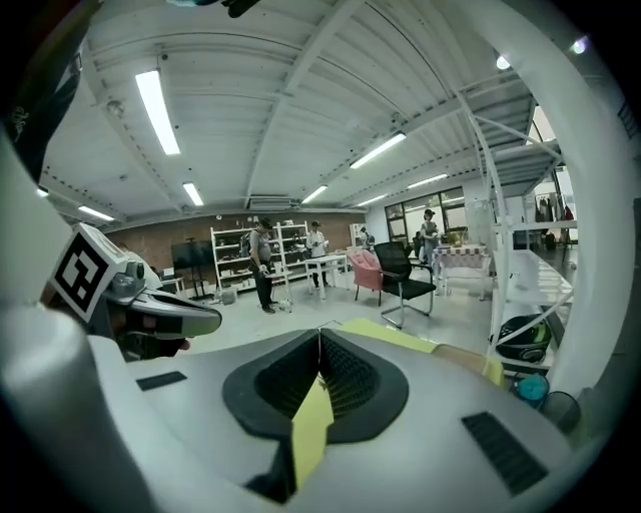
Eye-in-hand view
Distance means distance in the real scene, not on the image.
Q: Between point <369, 128> and point <229, 246>, how far is it? Tell me briefly.
A: The distance is about 429 centimeters.
Q: Now determine: point <229, 246> or point <254, 120>, which is farther from the camera? Tell me briefly.
A: Point <229, 246> is the farther one.
Q: distance from camera to point <367, 168>? Tell me briefly.
A: Approximately 354 centimeters.
Q: Looking at this photo, would you say point <217, 148> is nearer to the camera than point <452, 214>?
A: yes
Q: how far between point <254, 120> and point <452, 214>
Tell me briefly.
A: roughly 599 centimeters
